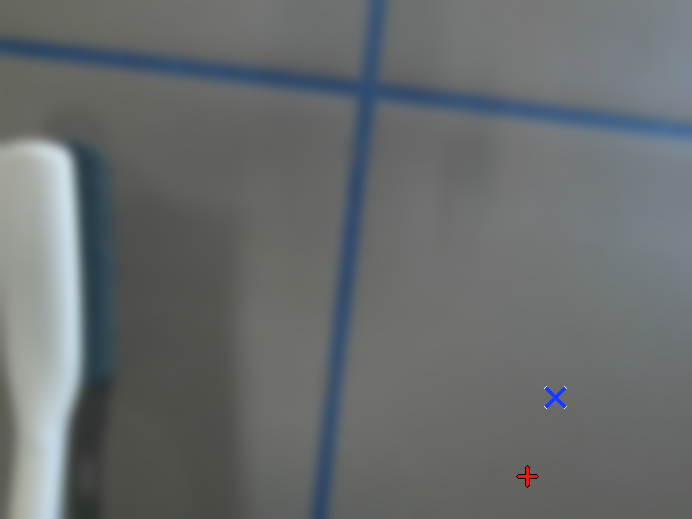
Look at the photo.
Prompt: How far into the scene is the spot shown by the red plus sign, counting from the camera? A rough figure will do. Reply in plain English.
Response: From the viewpoint of this photo, the spot shown by the red plus sign is 14 in away.

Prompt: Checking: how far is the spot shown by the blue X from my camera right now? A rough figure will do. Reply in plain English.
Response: From the viewpoint of this photo, the spot shown by the blue X is 14 in away.

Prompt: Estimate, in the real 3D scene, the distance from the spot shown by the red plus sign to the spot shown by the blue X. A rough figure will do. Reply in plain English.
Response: The actual distance between the spot shown by the red plus sign and the spot shown by the blue X is close to 2 in.

